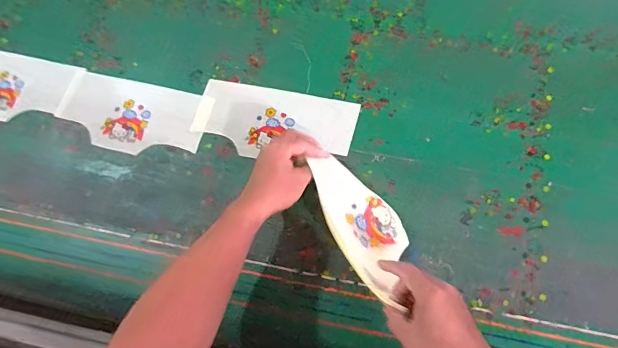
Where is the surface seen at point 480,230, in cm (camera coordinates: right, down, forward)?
(27.2, 8.9, 62.7)

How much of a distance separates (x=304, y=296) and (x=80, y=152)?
0.475 metres

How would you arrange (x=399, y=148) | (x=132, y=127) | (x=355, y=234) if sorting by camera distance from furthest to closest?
(x=132, y=127)
(x=399, y=148)
(x=355, y=234)

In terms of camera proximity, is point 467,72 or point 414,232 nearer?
point 414,232

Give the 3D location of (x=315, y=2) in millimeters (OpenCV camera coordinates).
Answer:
(14, -341, 797)

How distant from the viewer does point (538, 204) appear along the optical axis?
0.631 m

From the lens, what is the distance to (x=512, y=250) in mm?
614

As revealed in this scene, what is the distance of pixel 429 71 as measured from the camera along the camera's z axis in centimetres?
72.0

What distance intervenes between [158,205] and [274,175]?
245mm

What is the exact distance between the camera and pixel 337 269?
0.634 metres

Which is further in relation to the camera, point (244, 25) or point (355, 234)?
point (244, 25)

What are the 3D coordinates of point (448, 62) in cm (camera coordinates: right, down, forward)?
(25.8, -20.5, 72.1)

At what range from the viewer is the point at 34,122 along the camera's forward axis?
79.2cm

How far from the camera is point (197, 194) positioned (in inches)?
27.41

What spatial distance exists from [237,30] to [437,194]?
49.0 centimetres

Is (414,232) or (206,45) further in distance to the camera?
(206,45)

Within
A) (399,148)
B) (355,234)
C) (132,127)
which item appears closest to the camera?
(355,234)

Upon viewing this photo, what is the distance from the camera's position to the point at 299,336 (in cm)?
63.0

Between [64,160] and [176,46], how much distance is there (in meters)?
0.287

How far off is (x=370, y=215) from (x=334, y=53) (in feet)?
1.072

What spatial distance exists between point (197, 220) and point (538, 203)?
556 mm

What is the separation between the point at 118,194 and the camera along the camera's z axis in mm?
723

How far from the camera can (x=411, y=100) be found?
70.7cm
